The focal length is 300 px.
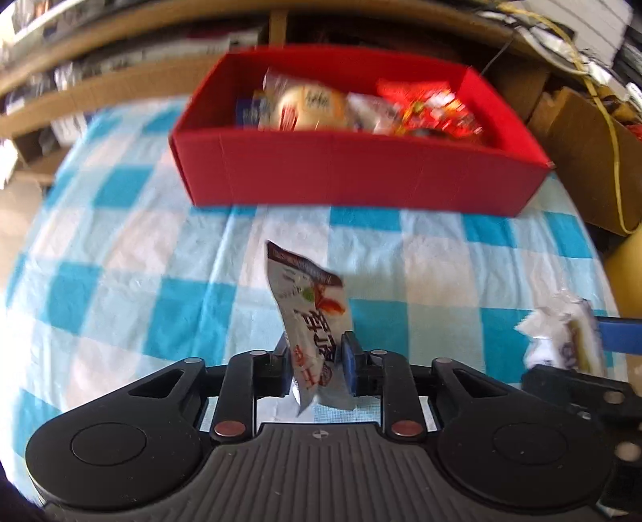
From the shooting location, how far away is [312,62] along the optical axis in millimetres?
270

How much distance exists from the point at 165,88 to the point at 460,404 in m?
0.44

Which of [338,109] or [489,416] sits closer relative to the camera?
[489,416]

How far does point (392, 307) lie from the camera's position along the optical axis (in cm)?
18.8

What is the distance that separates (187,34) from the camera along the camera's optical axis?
0.29 meters

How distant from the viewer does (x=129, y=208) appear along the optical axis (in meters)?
0.21

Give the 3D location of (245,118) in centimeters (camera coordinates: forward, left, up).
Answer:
(22.8, 6.5, 13.0)

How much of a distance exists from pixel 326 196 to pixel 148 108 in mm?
290

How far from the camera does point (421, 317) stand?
18.5 centimetres

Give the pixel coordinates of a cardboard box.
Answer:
[590,160]

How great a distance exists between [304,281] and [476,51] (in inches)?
22.07

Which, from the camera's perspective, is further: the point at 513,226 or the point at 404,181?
the point at 513,226

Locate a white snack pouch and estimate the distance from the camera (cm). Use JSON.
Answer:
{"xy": [309, 293], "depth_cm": 15.0}

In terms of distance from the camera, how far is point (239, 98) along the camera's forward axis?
289mm

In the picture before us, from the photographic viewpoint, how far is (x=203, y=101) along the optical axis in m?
0.20

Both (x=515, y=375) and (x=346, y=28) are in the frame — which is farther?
(x=346, y=28)

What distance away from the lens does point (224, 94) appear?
0.24 m

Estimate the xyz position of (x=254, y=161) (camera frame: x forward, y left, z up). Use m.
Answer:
(0.182, 0.042, 0.070)

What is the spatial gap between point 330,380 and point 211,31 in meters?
0.44
